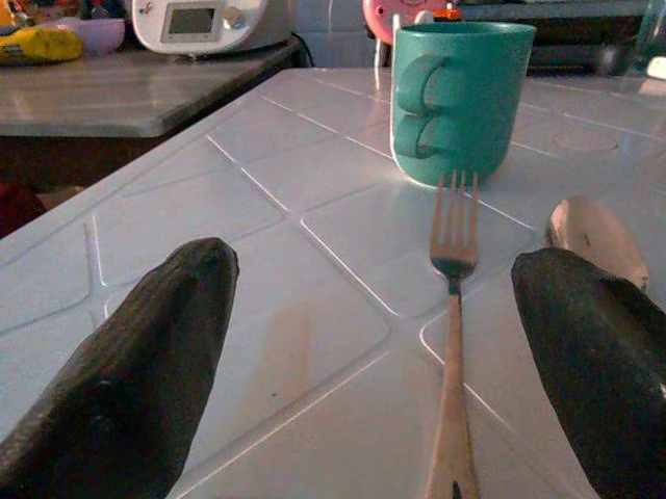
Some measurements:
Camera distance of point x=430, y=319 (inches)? approx. 6.5 inches
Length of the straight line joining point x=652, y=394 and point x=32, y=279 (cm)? approx. 23.5 centimetres
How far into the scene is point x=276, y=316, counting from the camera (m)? approx. 0.171 metres
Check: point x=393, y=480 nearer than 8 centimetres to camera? no
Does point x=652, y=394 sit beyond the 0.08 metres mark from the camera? no
